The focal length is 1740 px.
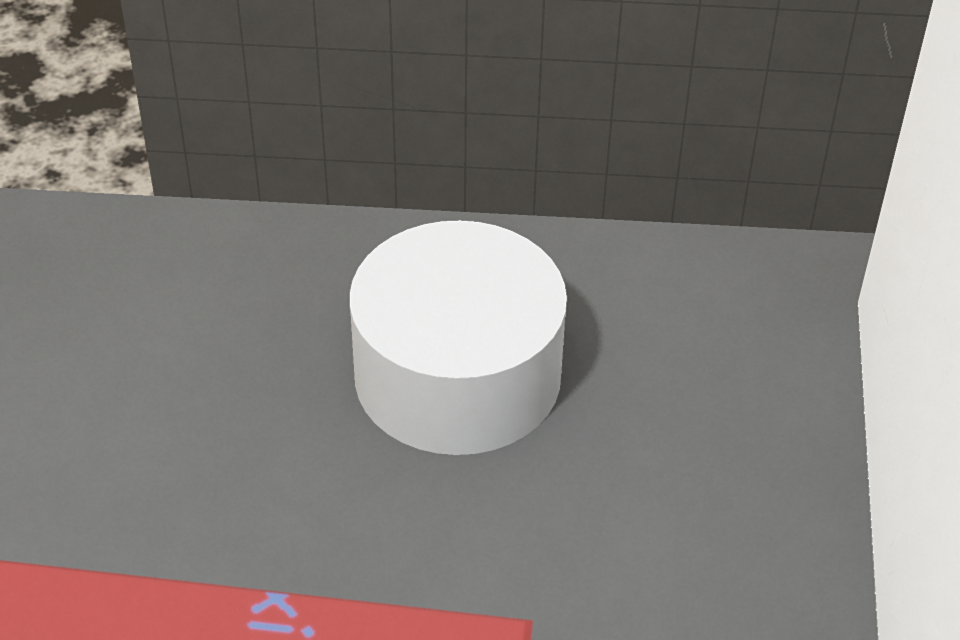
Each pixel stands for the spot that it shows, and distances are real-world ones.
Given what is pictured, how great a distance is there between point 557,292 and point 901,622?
8.4 centimetres

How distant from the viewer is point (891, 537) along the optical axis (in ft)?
0.926

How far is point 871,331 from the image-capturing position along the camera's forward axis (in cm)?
31.9

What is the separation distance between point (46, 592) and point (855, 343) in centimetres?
18.6

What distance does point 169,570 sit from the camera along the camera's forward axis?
0.294 m

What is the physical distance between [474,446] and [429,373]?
0.067ft

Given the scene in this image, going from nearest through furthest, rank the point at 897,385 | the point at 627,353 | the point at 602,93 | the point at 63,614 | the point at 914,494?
the point at 63,614, the point at 914,494, the point at 897,385, the point at 627,353, the point at 602,93

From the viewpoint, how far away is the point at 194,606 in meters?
0.189

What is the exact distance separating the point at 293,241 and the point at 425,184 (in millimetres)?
481

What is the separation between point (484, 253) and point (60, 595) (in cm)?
14.1

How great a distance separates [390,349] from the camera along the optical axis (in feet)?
0.984

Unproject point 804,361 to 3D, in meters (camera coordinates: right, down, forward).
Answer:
(0.061, 0.008, 0.327)

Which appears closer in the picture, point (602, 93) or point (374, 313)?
point (374, 313)

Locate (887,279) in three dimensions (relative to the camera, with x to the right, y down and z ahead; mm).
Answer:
(72, -7, 307)

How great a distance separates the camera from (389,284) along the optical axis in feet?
1.019

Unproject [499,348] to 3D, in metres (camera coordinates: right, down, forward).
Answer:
(0.003, 0.005, 0.300)

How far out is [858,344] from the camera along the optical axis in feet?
1.084

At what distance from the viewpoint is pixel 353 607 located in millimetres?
189

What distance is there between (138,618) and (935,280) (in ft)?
0.446

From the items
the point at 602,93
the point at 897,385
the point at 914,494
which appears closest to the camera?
the point at 914,494

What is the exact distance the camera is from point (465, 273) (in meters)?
0.313

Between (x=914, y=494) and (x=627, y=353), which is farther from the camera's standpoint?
(x=627, y=353)

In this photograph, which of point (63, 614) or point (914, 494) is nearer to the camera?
point (63, 614)
